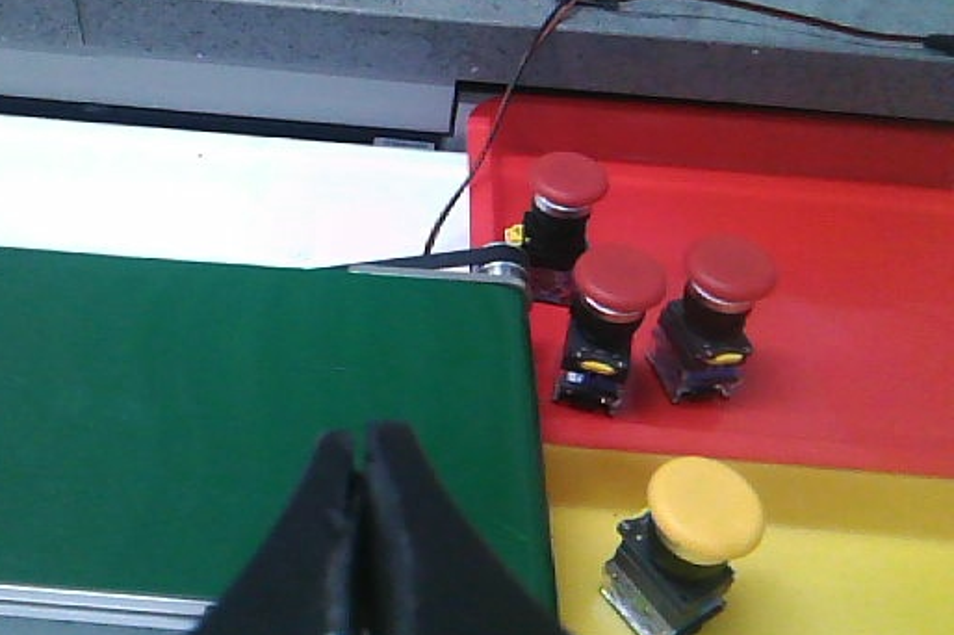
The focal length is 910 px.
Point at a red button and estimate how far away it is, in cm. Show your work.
Location: (622, 279)
Opposite edges: (582, 256), (659, 300)
Size in the image = √((659 − 582)² + (300 − 256)²) = 89 px
Physical size ≈ 3.6 cm
Depth = focal length × physical size ÷ size in the image = 910 × 3.6 ÷ 89 = 36.8 cm
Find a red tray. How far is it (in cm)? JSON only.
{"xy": [845, 195], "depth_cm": 55.0}
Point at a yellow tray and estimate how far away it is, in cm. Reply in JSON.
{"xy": [836, 624], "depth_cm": 35.3}
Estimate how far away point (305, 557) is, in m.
0.082
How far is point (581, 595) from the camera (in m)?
0.361
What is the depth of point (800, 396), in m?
0.434
